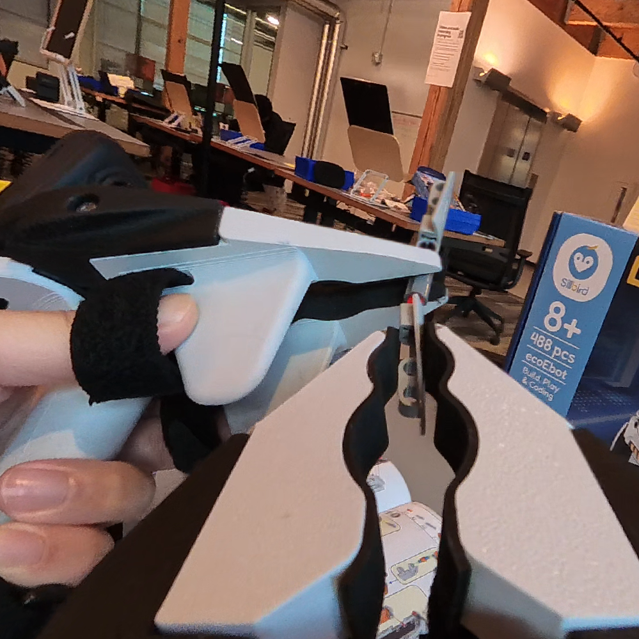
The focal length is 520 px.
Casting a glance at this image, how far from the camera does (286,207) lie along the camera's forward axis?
189.38 inches

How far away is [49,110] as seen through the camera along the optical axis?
1935 millimetres

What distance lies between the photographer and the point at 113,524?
15.4 centimetres

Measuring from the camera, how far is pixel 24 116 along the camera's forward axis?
59.90 inches

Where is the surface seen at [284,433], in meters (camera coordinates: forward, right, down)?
(0.096, -0.005, 0.022)

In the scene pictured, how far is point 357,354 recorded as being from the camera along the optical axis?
4.69 inches

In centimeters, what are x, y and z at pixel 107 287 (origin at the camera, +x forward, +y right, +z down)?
(15.1, -5.3, -0.7)

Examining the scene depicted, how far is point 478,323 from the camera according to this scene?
3.819 meters

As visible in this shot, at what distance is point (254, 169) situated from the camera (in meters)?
3.533

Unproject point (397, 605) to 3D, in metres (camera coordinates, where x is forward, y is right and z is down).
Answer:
(0.263, 0.044, 0.157)

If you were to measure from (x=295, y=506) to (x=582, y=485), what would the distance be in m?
0.046

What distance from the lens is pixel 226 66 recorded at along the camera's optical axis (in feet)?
11.566

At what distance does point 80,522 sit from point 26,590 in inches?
0.72

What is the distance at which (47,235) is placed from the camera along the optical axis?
0.163 m
